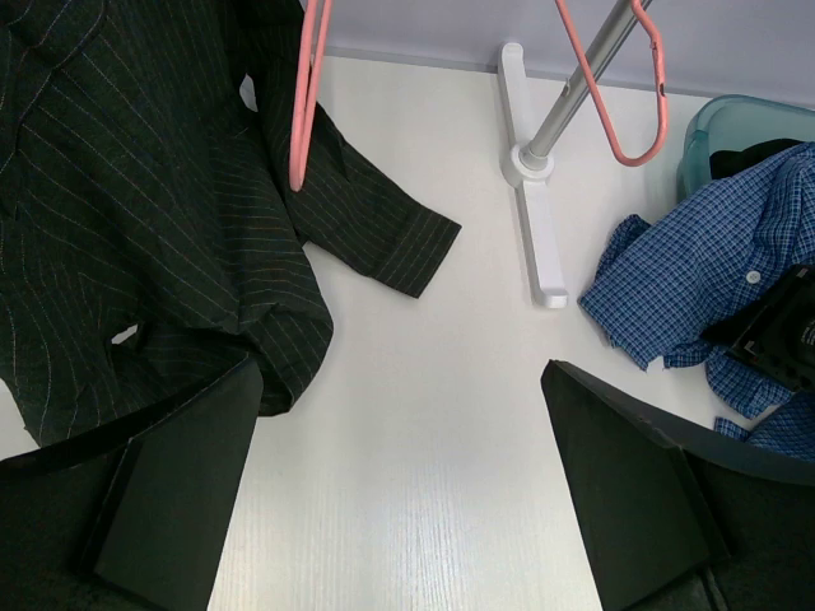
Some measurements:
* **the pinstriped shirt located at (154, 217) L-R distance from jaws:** left by 135 millimetres
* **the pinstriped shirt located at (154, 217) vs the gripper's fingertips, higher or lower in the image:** higher
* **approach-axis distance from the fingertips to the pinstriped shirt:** 126 millimetres
